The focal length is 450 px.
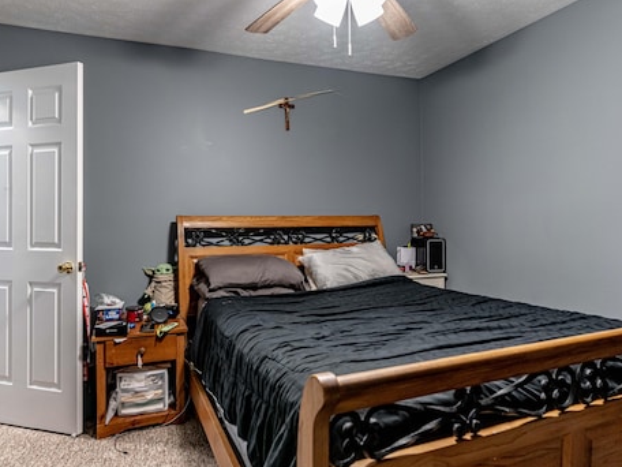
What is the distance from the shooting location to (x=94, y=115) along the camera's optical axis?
3.22m

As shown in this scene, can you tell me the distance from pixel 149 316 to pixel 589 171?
9.58 ft

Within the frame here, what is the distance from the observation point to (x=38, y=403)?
2.75 metres

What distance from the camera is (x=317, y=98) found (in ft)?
12.7

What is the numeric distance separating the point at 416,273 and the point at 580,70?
6.41ft

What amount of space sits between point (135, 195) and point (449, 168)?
8.63ft

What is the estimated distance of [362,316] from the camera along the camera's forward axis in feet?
7.46

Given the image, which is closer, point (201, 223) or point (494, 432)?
point (494, 432)

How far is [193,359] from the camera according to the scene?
2794 mm

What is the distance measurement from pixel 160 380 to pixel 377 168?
2.52 m

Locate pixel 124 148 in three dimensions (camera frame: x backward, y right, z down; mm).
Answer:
(-3298, -1372, -631)

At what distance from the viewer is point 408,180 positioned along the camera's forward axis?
423 cm

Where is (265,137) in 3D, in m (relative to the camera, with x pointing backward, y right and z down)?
(-3.69, -0.38, -0.80)

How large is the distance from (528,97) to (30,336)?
12.0 ft

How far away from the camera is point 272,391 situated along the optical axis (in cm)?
146

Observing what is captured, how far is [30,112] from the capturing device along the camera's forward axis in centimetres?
275

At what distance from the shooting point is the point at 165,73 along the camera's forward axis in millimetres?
3398

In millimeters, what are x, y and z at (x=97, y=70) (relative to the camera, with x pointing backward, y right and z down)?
(-3233, -1547, -1184)

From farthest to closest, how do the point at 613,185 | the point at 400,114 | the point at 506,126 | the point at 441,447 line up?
the point at 400,114 > the point at 506,126 > the point at 613,185 > the point at 441,447

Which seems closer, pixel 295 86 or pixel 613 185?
pixel 613 185

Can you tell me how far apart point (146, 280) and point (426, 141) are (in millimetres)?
2774

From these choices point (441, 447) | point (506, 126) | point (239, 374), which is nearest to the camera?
point (441, 447)

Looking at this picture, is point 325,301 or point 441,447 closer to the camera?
point 441,447
